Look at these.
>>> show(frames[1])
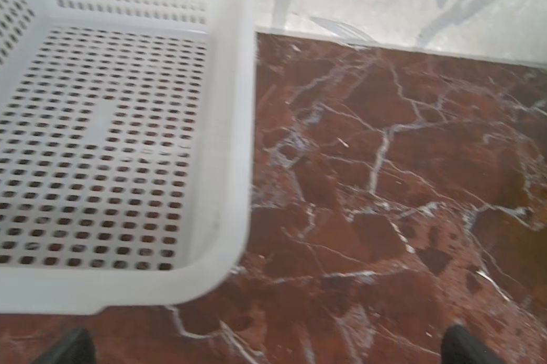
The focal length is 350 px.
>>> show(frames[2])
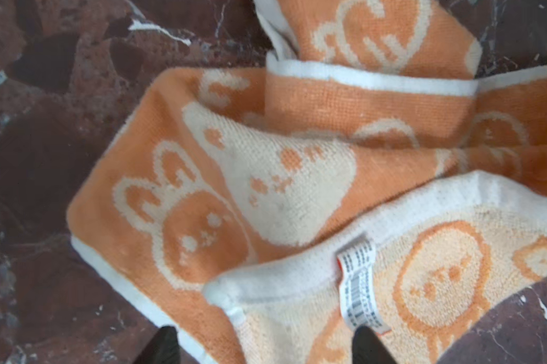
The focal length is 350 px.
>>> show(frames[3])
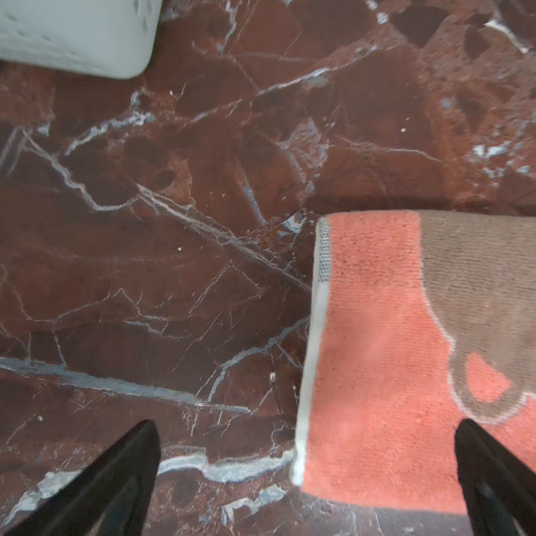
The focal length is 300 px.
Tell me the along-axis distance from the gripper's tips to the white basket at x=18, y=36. approx. 97 millimeters
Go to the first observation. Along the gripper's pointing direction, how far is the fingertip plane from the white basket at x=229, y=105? approx. 160 millimeters
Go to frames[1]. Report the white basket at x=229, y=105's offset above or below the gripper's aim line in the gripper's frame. 6 millimeters up
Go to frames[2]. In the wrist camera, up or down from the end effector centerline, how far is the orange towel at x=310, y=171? 26 millimeters up
